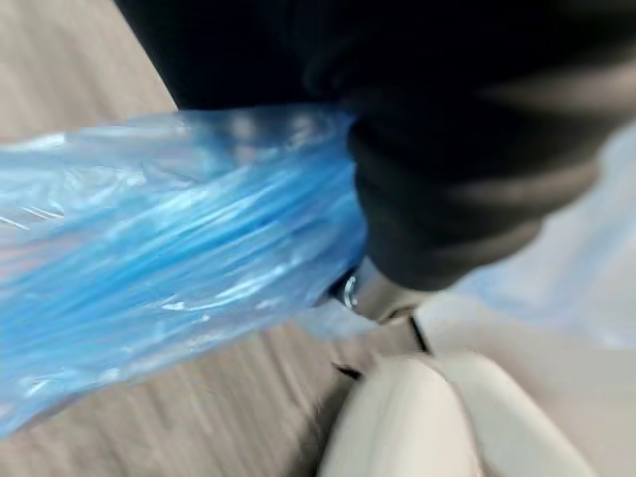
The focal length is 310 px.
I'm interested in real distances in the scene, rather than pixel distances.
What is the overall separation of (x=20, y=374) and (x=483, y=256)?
0.211 m

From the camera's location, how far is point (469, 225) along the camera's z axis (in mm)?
112

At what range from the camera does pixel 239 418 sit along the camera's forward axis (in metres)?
0.771

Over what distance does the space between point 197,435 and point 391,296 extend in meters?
0.720

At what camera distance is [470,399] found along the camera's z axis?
0.968 m

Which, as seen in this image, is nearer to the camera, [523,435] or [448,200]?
[448,200]

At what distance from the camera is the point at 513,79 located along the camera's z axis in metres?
0.082

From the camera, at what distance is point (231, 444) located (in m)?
0.739

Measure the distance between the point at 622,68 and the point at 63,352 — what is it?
21.9cm

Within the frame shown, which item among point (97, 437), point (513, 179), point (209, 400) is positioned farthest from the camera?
point (209, 400)

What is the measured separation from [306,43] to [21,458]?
2.220ft

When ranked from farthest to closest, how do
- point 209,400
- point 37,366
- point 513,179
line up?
1. point 209,400
2. point 37,366
3. point 513,179

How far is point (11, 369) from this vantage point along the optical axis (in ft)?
0.467

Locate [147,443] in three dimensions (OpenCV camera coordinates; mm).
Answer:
(-338, 358, 595)

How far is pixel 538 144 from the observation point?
0.093 metres

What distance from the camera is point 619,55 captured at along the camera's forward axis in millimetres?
61

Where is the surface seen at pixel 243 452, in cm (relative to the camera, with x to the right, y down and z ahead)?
(-19.6, 47.9, 76.1)

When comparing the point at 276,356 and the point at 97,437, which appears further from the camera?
the point at 276,356

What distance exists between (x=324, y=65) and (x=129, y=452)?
2.373ft

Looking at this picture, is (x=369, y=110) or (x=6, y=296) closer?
(x=369, y=110)

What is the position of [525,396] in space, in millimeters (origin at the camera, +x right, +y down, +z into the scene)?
(603, 420, 937)

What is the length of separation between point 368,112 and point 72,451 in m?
0.688

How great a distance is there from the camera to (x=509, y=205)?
4.15 inches
